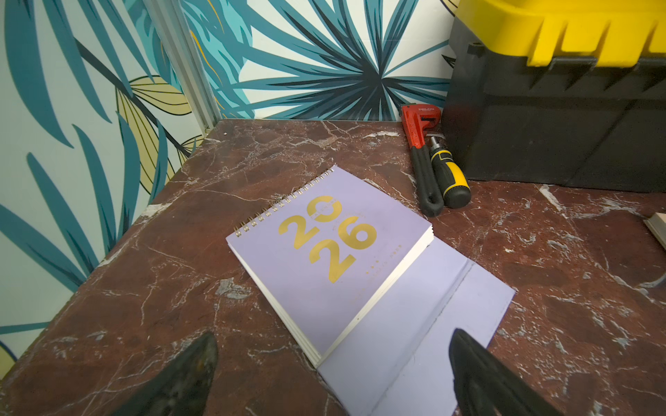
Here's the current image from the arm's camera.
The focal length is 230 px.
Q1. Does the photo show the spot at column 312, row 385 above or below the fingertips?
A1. Below.

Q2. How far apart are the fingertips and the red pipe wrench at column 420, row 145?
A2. 28.2 cm.

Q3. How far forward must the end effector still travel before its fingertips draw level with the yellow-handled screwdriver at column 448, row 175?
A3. 18.0 cm.

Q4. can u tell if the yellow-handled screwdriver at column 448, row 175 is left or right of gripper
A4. Right.

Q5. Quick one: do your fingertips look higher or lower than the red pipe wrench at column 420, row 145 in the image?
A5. Lower.

